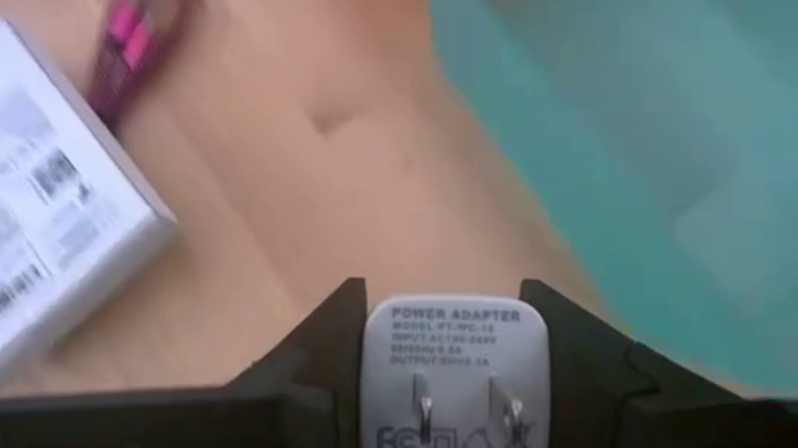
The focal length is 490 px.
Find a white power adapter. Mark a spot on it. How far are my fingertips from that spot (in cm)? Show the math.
Where the fingertips would meet: pixel (452, 317), depth ≈ 10.9 cm
White power adapter: pixel (454, 368), depth ≈ 8.0 cm
Ahead = object depth − fingertip depth = 8.0 − 10.9 = -2.9 cm
Right of the fingertips ≈ -0.2 cm
Down from the fingertips ≈ 0.4 cm
Distance = √(ahead² + right² + down²) = √((-2.9)² + (-0.2)² + 0.4²) = 2.9 cm
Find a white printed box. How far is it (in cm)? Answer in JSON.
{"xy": [54, 221], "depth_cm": 16.4}
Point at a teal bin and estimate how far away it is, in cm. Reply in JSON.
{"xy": [669, 87], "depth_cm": 21.8}
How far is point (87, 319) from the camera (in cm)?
18.7
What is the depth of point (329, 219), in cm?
19.9
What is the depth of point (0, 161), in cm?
17.3
